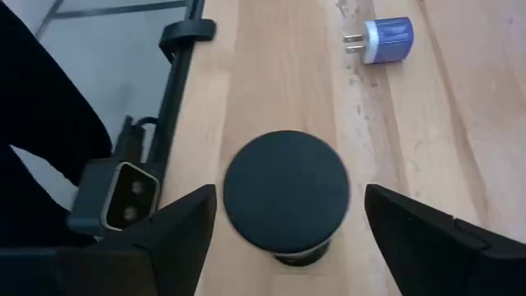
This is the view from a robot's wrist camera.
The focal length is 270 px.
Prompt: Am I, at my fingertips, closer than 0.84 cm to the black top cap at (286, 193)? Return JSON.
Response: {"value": false}

